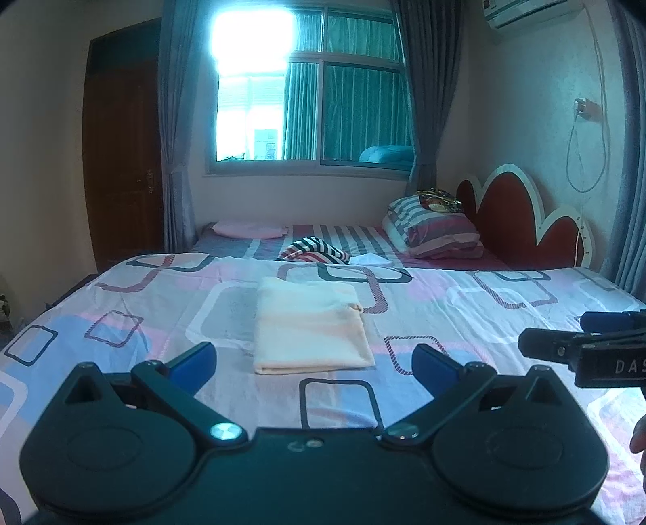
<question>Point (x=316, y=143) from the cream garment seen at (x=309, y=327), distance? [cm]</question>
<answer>192.9 cm</answer>
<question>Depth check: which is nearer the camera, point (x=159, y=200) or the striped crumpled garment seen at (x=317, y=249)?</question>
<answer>the striped crumpled garment seen at (x=317, y=249)</answer>
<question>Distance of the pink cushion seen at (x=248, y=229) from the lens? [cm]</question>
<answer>194.9 cm</answer>
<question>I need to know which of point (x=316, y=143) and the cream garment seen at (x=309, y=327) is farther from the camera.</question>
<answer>point (x=316, y=143)</answer>
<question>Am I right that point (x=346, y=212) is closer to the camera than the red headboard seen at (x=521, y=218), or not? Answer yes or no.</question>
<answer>no</answer>
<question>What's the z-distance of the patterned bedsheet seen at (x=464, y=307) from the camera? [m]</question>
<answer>0.631 m</answer>
